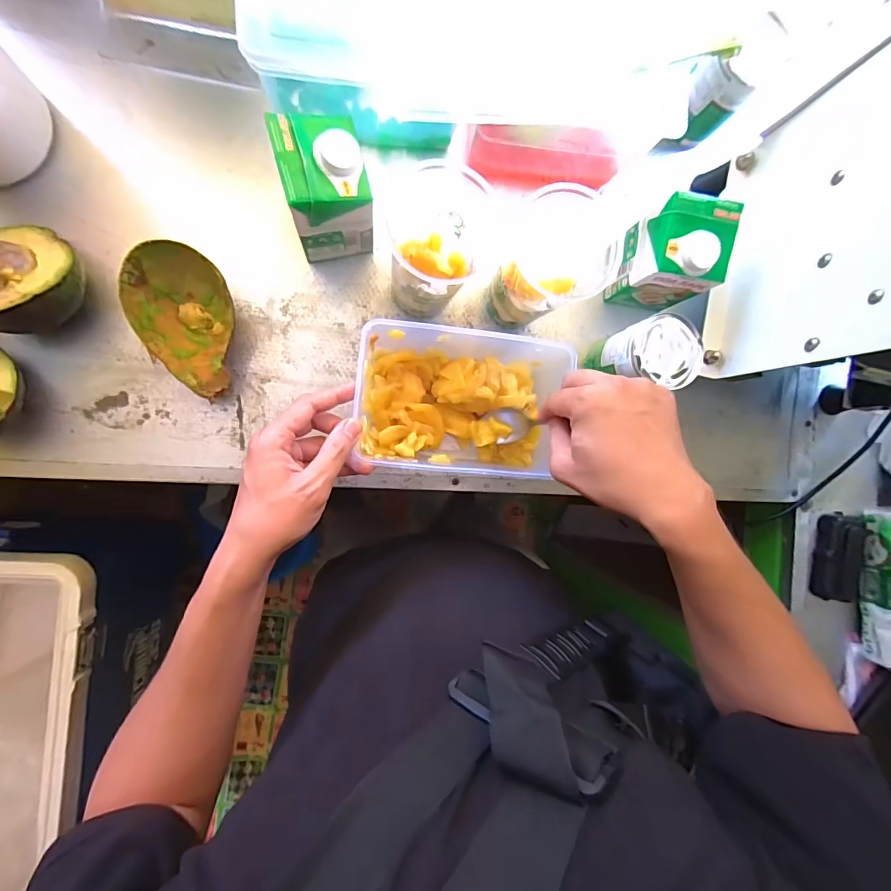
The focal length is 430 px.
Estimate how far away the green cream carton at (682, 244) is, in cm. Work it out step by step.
Edge pixels: (688, 191), (660, 310)
Real size ≈ 13.0 cm
Size in the image = √((688 - 660)² + (310 - 191)²) = 122 px
Distance = focal length · real size / size in the image = 430 · 13.0 / 122 = 45.8 cm
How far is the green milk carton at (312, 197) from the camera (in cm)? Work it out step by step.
Edge pixels: (307, 115), (344, 257)
Real size ≈ 13.7 cm
Size in the image = √((344 - 307)² + (257 - 115)²) = 147 px
Distance = focal length · real size / size in the image = 430 · 13.7 / 147 = 40.1 cm
